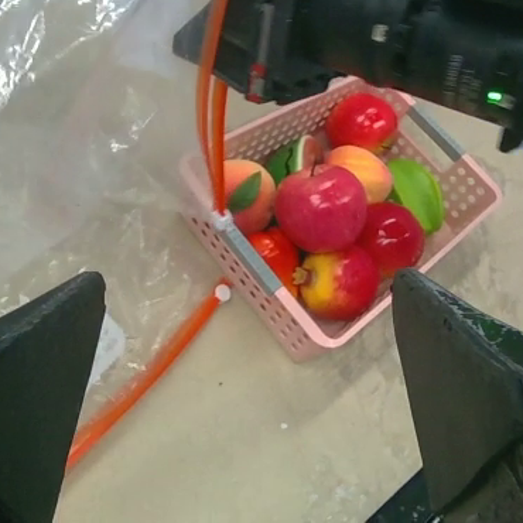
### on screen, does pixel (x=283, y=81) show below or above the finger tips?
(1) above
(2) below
(1) above

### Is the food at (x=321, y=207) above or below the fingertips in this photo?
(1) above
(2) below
(1) above

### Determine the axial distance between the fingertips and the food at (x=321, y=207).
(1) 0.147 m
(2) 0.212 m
(2) 0.212 m

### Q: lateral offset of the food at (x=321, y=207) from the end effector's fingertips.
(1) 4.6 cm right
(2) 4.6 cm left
(1) 4.6 cm right

